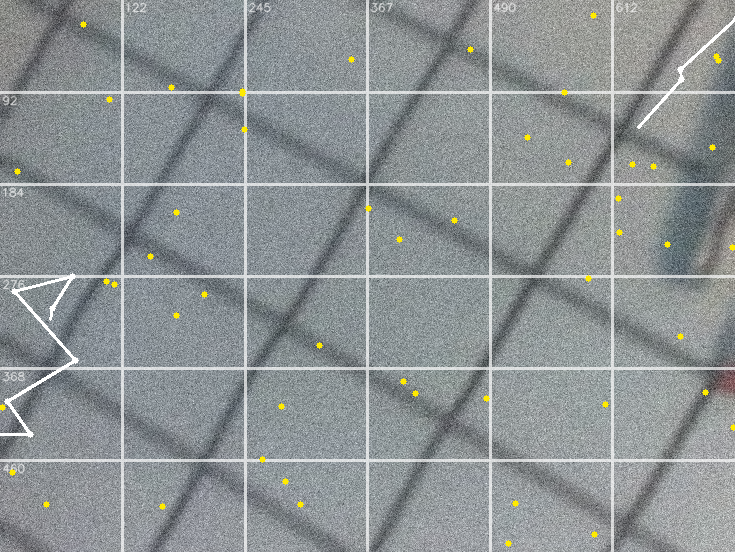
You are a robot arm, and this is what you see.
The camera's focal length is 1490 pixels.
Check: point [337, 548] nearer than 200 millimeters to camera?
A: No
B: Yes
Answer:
A
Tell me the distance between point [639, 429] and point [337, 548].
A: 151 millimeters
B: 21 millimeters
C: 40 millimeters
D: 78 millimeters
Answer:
D
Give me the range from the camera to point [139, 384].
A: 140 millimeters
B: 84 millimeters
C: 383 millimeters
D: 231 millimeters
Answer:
C
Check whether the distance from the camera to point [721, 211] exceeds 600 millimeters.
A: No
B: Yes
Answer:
A
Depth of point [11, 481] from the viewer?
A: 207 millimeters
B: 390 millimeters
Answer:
B
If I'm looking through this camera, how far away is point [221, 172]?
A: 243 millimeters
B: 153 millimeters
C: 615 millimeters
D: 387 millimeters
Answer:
D
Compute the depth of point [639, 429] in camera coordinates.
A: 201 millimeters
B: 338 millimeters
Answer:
B
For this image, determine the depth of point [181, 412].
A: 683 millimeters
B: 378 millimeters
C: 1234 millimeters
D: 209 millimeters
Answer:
B
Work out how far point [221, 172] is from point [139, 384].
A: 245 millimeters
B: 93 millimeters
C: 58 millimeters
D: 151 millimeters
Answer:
C
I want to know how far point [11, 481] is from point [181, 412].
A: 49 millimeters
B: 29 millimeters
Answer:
A
